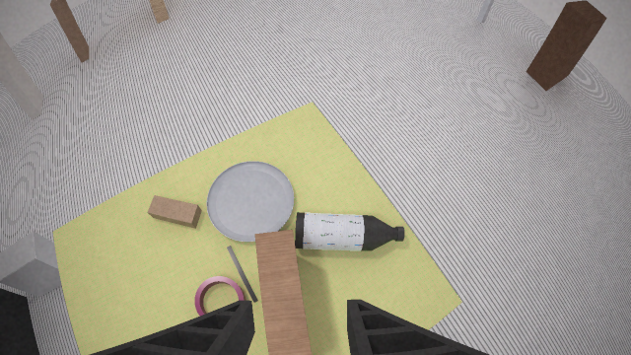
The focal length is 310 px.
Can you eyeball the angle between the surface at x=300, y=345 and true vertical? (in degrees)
90°

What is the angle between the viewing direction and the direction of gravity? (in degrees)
29°

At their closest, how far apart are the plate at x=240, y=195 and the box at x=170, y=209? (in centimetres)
1.5 centimeters

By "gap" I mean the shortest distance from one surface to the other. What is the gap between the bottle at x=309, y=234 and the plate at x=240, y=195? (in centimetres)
1.7 centimeters

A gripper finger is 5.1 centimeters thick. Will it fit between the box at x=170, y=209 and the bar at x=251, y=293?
Yes

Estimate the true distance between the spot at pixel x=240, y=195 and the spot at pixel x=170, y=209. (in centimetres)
15.5 centimeters

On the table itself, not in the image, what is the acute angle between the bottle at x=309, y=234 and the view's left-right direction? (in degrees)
2°

